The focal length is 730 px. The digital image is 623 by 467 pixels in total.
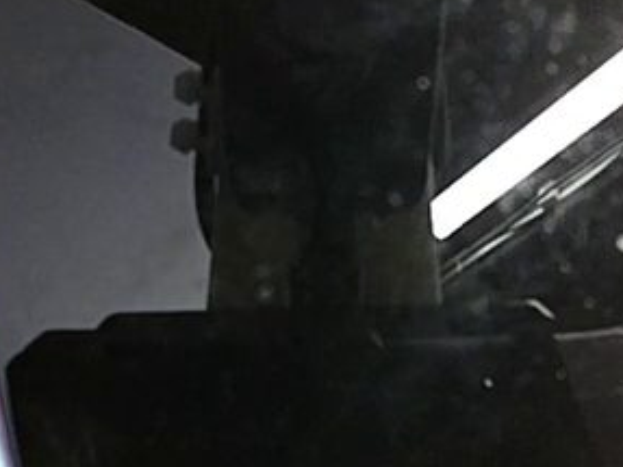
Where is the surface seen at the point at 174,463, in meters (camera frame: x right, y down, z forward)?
(-0.014, 0.023, 0.070)

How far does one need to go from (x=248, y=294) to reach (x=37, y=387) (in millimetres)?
23

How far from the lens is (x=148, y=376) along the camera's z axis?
6.7 centimetres

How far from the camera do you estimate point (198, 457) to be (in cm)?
6.9

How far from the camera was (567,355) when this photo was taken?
0.207ft

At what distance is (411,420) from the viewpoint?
0.221ft

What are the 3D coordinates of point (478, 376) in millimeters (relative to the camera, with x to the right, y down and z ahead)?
(15, 13, 65)

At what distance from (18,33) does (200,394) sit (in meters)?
0.036

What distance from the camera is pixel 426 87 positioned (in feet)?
0.191

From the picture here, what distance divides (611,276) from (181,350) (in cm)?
3.9

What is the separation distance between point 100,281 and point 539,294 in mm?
39

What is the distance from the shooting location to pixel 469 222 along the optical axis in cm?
6.1

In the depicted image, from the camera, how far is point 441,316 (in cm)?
6.4

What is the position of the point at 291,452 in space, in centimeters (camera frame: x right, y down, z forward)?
(-0.2, 2.1, 6.9)

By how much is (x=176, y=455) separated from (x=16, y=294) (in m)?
0.022

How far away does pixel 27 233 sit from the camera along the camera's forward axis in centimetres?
6.2

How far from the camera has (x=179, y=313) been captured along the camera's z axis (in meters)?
0.065

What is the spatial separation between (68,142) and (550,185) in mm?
41
